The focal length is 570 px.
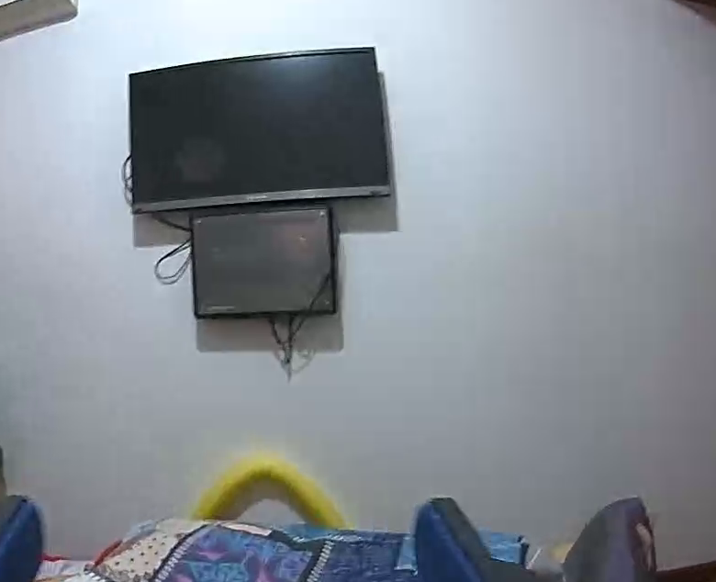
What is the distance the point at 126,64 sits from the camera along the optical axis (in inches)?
61.73

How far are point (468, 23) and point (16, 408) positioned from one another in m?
1.86

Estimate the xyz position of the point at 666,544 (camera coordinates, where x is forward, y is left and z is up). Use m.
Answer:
(1.584, -1.099, -0.783)

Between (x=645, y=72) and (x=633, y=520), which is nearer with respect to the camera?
(x=633, y=520)

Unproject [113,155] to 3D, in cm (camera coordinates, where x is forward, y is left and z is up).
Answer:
(156.3, 71.1, 42.4)

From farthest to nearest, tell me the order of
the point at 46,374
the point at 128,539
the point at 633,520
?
the point at 46,374 → the point at 633,520 → the point at 128,539

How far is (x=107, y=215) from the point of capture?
5.122 ft

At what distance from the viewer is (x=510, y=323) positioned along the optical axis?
1.57 meters

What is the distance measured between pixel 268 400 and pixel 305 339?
20.2cm

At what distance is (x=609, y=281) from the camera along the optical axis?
1579mm

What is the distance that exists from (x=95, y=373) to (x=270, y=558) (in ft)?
3.34

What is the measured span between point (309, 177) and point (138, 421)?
0.86 metres

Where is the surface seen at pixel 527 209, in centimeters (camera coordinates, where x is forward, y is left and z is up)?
(157.8, -49.2, 23.7)

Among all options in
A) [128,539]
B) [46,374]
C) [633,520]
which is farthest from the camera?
[46,374]

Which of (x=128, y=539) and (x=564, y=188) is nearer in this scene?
(x=128, y=539)

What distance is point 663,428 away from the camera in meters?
1.58

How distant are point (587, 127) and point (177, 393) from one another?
57.53 inches

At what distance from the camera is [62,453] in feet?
5.04

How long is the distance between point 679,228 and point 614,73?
50.6 cm

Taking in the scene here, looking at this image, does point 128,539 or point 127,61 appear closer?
point 128,539

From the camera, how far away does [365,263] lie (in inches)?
61.78

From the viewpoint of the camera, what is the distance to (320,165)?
150.6cm

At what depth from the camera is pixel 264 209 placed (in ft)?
4.94
